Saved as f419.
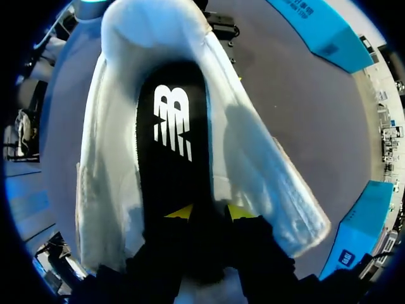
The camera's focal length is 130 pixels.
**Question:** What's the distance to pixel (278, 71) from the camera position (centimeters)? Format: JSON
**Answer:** {"estimate_cm": 14.9}

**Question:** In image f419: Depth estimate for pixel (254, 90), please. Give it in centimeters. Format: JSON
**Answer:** {"estimate_cm": 14.4}

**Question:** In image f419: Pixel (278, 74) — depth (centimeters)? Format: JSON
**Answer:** {"estimate_cm": 14.9}

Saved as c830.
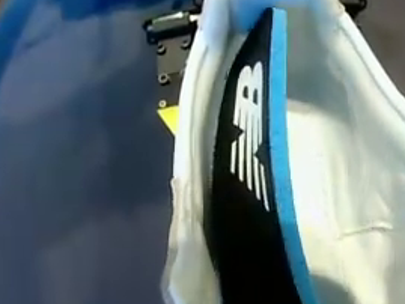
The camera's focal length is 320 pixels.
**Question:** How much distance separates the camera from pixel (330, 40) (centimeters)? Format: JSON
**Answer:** {"estimate_cm": 12.0}

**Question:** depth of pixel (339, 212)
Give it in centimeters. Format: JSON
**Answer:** {"estimate_cm": 13.3}

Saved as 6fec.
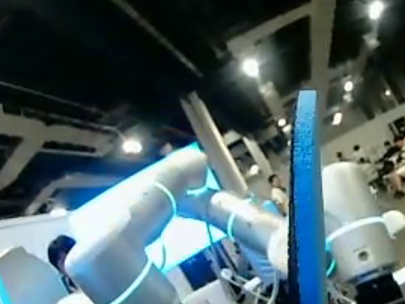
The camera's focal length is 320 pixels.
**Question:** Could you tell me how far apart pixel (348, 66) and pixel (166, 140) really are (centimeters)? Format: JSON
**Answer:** {"estimate_cm": 438.3}

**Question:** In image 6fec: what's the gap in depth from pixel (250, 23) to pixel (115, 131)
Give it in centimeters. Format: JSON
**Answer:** {"estimate_cm": 98.7}

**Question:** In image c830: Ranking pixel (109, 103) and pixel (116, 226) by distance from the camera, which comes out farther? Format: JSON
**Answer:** {"estimate": "pixel (109, 103)"}

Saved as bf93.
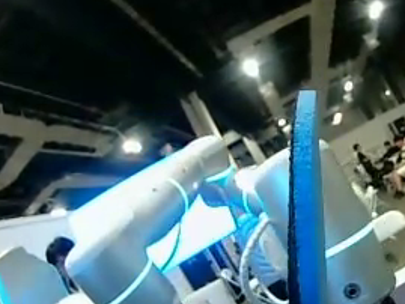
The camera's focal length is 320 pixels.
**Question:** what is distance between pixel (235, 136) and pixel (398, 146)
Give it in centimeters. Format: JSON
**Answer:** {"estimate_cm": 356.1}

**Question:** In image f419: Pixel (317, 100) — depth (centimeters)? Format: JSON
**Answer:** {"estimate_cm": 16.0}

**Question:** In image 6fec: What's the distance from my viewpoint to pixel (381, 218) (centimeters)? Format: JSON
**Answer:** {"estimate_cm": 41.2}

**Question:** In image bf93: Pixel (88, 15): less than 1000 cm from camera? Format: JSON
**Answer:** {"estimate": true}

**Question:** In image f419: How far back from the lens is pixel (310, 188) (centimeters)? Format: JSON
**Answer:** {"estimate_cm": 15.7}

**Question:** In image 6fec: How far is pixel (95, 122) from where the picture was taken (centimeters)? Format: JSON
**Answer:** {"estimate_cm": 648.6}

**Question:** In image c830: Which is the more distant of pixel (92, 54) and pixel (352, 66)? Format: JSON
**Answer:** {"estimate": "pixel (92, 54)"}

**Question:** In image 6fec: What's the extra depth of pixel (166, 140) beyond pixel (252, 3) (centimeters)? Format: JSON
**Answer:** {"estimate_cm": 158.5}

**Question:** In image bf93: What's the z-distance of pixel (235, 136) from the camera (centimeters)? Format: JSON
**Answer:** {"estimate_cm": 711.5}

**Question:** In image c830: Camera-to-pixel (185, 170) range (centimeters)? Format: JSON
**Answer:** {"estimate_cm": 11.0}

